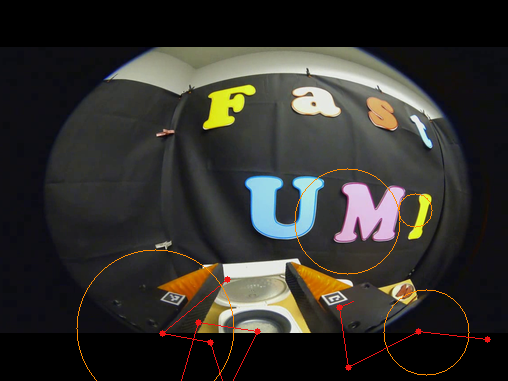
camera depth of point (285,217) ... 57.3 cm
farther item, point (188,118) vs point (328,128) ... Point (188,118)
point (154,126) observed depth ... 60.4 cm
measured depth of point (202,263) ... 66.1 cm
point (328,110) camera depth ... 51.5 cm
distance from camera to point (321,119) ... 53.2 cm
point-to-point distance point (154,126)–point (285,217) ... 90.1 cm
